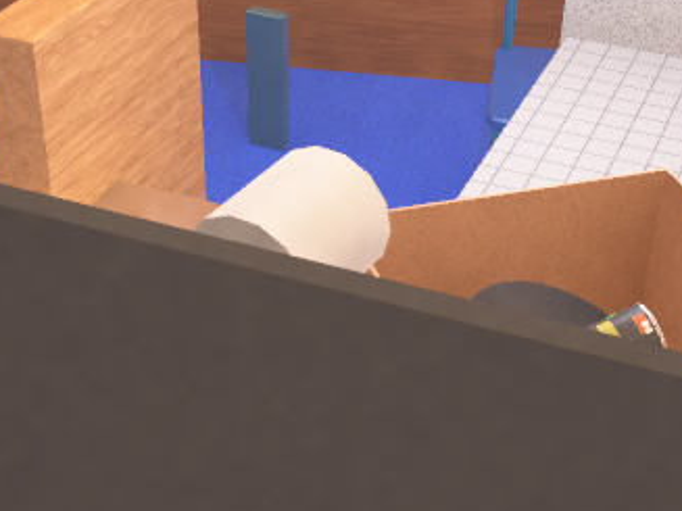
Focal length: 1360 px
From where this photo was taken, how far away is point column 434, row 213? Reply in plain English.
1.51 m or so.

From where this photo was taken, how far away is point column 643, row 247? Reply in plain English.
1.63 m or so.

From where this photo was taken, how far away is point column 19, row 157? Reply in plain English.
2.66 m or so.

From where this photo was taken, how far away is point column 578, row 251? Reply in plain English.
1.60 m or so.

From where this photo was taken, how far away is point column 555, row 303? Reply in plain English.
1.50 m or so.

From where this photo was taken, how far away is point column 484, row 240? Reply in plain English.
1.55 m or so.

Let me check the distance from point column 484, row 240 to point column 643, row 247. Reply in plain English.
About 0.21 m apart.

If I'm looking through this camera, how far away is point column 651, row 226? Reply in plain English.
Estimated at 1.62 m.

